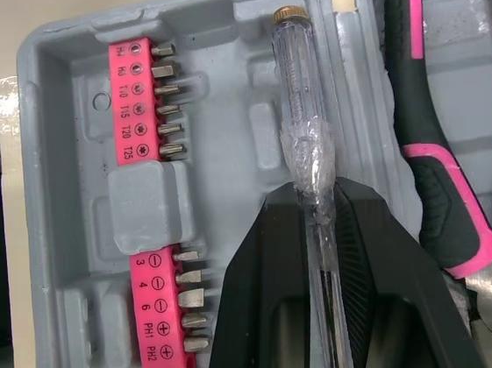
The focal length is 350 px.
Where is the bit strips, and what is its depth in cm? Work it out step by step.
Location: (135, 102)
Edges: (141, 39), (151, 158)
Span in pixels = sqrt((151 - 141)^2 + (158 - 39)^2) = 119 px
Actual span ≈ 4.6 cm
Distance = focal length * actual span / span in pixels = 350 * 4.6 / 119 = 13.5 cm
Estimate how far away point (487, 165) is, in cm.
11.7
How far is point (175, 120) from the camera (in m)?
0.131
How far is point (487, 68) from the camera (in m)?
0.119
